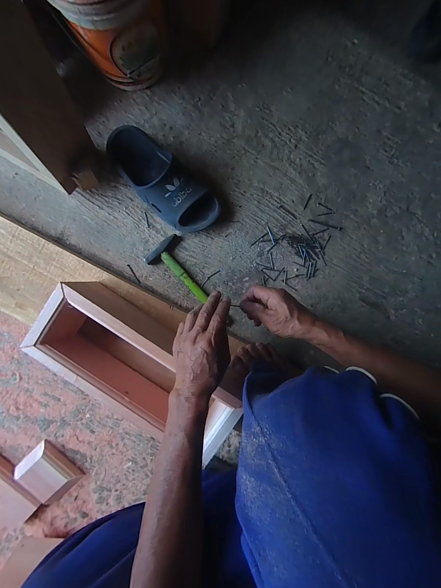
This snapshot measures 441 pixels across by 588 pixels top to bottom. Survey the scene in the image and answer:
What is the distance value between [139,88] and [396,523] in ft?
2.396

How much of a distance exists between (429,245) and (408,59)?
0.416 metres

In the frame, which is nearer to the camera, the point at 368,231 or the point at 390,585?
the point at 390,585

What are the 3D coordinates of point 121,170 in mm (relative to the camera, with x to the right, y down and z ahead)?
(-212, -265, 483)

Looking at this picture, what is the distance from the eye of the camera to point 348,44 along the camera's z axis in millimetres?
491

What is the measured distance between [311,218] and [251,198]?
5.75 inches

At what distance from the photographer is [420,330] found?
0.535 meters

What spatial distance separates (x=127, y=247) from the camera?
0.531m

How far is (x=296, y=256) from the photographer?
52.6 centimetres

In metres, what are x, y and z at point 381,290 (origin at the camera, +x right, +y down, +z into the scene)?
(0.378, -0.007, 0.527)

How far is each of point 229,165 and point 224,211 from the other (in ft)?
0.339

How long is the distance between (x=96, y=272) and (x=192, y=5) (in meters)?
0.551

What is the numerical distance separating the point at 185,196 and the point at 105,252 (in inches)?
9.22

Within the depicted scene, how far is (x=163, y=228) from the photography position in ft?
1.728

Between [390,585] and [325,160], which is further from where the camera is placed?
[325,160]

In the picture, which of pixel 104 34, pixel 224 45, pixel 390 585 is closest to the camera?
pixel 390 585

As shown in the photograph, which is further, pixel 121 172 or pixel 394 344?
pixel 394 344

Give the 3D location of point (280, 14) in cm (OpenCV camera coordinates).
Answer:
(12.9, -59.7, 48.1)

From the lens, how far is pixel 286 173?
510 mm

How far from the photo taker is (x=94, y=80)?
49.9 cm

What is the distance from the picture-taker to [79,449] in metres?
0.564

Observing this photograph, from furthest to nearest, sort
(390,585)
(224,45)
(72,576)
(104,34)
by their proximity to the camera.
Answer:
(224,45)
(104,34)
(72,576)
(390,585)

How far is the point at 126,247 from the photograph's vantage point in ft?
1.743
